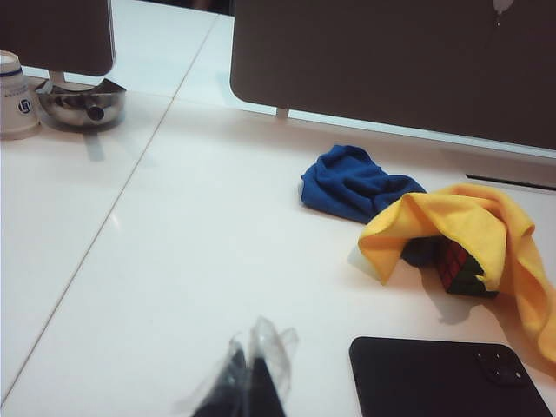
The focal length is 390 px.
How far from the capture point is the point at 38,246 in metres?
0.39

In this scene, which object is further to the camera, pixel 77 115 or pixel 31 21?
pixel 31 21

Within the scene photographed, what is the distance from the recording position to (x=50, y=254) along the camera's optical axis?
1.277 feet

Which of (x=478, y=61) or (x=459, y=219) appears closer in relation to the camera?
(x=459, y=219)

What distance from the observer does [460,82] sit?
696mm

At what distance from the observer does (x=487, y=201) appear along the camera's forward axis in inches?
16.86

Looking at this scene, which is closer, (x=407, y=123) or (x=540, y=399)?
(x=540, y=399)

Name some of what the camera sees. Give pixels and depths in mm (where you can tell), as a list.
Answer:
- steel bowl (82, 102)
- white paper cup (17, 95): 516 mm
- phone (447, 378): 341 mm
- small crumpled blue cloth (356, 184): 521 mm

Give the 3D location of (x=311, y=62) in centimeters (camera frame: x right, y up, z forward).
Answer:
(4.4, 25.0, 67.1)

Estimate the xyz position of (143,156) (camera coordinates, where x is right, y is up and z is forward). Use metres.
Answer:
(-0.198, 0.074, 0.554)

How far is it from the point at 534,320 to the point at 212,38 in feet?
3.26

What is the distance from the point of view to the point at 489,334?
15.80 inches

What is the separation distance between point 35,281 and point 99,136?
0.28 metres

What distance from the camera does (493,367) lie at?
35.6 centimetres

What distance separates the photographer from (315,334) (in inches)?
14.39

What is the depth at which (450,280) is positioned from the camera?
1.422 feet

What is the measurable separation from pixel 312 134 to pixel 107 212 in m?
0.38

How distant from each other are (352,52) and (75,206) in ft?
1.59
